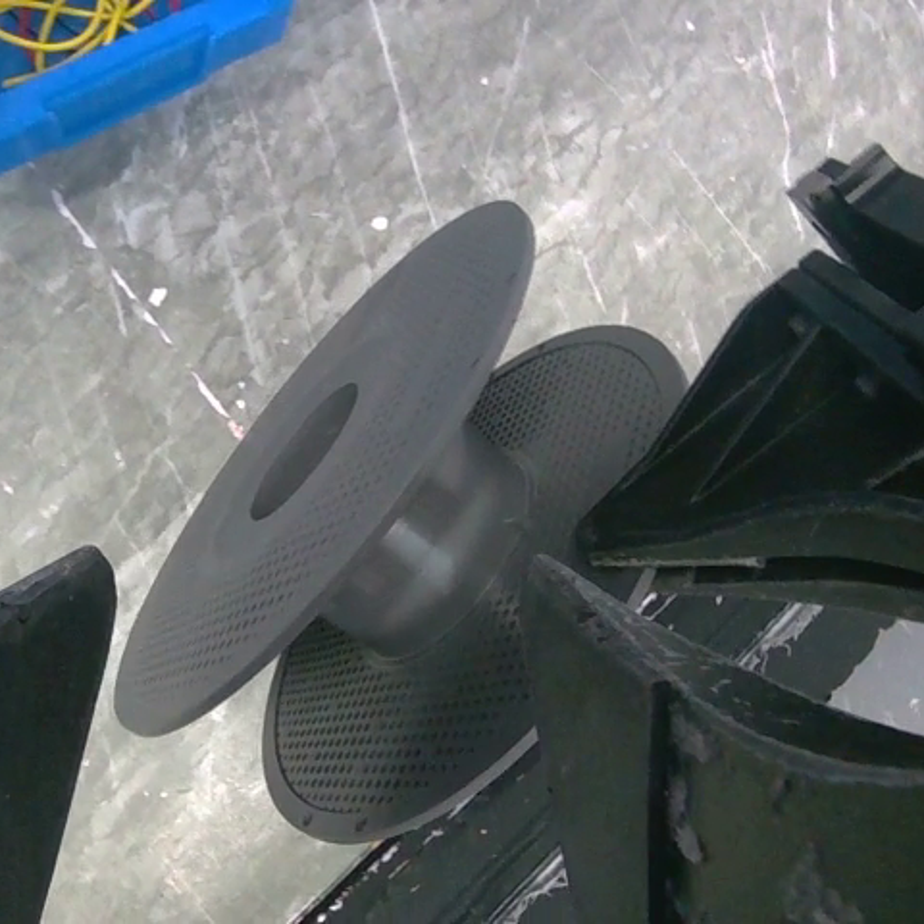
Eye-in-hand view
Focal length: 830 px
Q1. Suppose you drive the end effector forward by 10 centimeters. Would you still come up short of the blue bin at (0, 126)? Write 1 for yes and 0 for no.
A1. 1

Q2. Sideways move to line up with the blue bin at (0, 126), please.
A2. It's 5 inches to the left.

